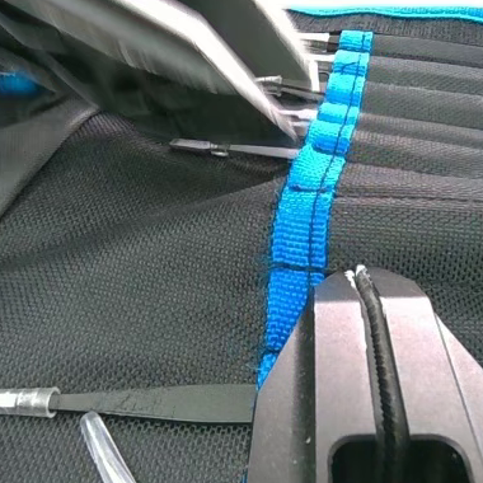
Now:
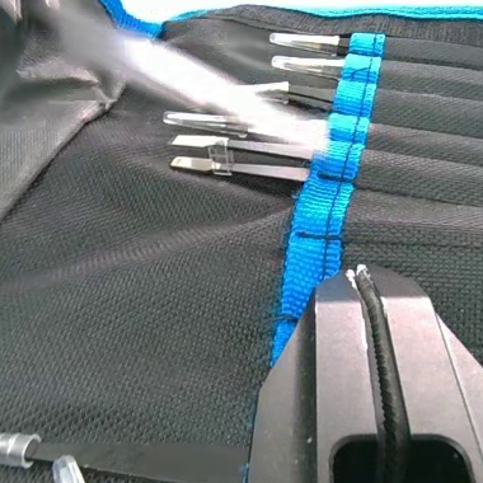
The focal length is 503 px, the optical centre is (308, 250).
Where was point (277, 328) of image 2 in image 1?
[271, 276]
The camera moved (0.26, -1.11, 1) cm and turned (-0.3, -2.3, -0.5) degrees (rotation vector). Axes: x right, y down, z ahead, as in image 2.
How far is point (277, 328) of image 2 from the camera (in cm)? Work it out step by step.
Match in image 1: (271, 276)
Lens distortion: small
Without the rotation = (271, 276) rotated by (0.3, 2.3, 0.5) degrees = (291, 273)
Shift in y = 273 - 328 = -55 px
Pixels from centre = 273 - 250 = 23 px
Depth = (focal length * move down - pixels from centre * move ahead) / shift = (503 * (-1.11) - 23 * 1) / (-55) = (-558.33 - 23) / (-55) = -581.33 / (-55) = 10.6 cm
